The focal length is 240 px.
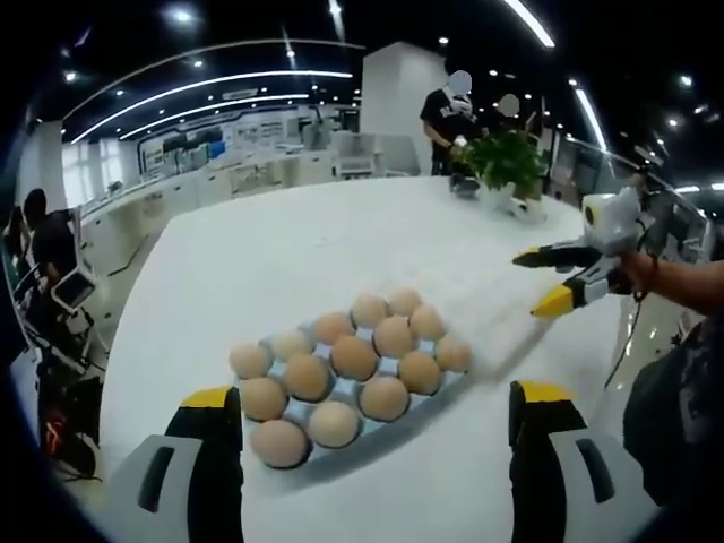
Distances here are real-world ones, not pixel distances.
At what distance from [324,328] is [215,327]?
0.188 meters

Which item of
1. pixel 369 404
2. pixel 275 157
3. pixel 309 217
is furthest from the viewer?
pixel 275 157

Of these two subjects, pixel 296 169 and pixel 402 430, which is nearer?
pixel 402 430

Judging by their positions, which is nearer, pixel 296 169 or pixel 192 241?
pixel 192 241

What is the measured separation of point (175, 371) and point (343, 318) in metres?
0.242

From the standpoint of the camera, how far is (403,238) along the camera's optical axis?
55.4cm

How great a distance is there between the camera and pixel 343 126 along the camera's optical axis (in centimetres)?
499.2

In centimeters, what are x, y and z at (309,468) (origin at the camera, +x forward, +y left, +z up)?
(15.7, 5.5, -17.2)

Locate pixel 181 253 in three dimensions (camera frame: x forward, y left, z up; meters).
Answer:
(0.478, 0.489, 0.055)

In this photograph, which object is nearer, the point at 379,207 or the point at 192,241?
the point at 192,241

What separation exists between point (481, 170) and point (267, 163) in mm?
2429

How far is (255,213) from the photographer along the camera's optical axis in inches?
27.68

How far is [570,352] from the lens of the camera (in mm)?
259

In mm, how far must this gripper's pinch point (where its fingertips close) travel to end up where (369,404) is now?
77

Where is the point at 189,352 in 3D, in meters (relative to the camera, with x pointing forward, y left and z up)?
(0.249, 0.249, -0.106)

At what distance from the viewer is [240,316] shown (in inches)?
12.55

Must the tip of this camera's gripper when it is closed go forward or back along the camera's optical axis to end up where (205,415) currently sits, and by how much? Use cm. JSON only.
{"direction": "back", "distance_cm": 6.4}

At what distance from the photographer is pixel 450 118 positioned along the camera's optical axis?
133.5 centimetres

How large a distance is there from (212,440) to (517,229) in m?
0.856

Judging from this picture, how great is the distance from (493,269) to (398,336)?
286mm

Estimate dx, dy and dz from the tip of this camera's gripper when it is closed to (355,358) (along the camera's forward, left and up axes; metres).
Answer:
(0.090, 0.011, -0.026)

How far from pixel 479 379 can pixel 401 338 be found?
0.367 ft

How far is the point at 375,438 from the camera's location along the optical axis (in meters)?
0.189

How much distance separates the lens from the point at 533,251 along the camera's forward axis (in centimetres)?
27.6

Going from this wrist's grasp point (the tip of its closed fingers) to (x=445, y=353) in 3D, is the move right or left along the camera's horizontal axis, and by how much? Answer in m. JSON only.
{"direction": "right", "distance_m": 0.078}

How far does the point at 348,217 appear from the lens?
0.661 metres

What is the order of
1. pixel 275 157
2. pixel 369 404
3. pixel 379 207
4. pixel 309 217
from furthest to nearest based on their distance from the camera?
pixel 275 157 > pixel 379 207 > pixel 309 217 > pixel 369 404
